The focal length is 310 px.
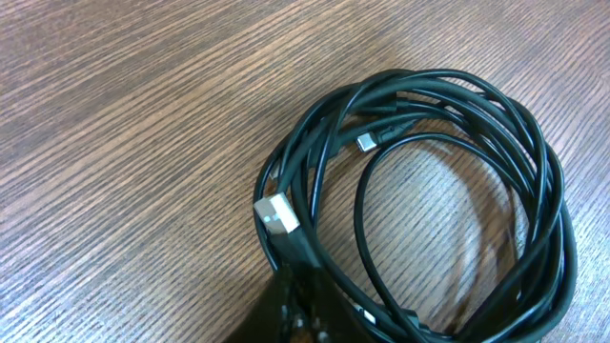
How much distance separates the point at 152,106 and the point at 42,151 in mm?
41

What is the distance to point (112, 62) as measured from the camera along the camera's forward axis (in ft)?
0.411

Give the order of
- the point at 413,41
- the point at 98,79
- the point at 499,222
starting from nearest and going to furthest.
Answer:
the point at 98,79, the point at 499,222, the point at 413,41

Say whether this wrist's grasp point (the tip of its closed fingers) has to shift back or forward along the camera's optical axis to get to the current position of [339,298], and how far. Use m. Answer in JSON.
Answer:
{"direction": "back", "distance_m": 0.024}

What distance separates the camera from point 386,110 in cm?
13.4

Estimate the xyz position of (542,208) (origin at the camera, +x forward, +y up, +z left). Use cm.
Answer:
(12.4, -1.5, -9.6)

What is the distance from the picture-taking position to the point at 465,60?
0.167m

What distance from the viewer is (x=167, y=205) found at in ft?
0.375

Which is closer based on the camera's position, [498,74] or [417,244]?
[417,244]

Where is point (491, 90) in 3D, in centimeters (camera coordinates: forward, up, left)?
(14.1, 3.8, -8.5)

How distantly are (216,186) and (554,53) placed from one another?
0.210 m

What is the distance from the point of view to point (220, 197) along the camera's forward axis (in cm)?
11.9

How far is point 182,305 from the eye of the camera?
0.106 metres

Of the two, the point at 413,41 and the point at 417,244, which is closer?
the point at 417,244

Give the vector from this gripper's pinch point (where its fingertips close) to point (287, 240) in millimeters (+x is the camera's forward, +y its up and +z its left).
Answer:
(4, 12, 5)

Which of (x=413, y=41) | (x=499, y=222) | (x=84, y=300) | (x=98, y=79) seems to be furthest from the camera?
(x=413, y=41)

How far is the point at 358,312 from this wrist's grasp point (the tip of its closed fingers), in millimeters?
26

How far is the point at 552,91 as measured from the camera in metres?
0.175

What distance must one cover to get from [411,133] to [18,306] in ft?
0.523

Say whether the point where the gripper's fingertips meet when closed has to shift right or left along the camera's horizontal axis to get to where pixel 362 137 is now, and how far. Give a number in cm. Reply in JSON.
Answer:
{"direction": "right", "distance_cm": 2.5}

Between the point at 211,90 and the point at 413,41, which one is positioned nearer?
the point at 211,90

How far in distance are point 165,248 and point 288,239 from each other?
46 mm

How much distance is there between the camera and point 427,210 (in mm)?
136

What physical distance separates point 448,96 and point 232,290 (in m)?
0.119

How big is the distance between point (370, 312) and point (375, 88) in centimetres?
8.4

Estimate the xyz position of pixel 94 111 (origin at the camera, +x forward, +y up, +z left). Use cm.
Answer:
(11.8, 2.3, 8.1)

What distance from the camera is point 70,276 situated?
10.1 centimetres
